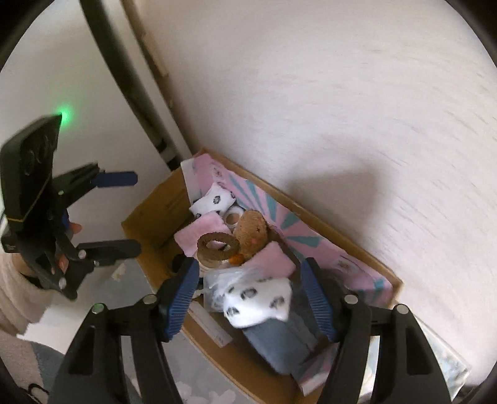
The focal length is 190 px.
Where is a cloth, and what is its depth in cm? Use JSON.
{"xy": [209, 222], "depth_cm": 26.7}
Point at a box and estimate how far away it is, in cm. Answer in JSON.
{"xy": [163, 213], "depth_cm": 29.8}
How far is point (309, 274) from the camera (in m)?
0.09
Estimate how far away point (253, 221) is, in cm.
26.5
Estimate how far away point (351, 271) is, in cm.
18.4
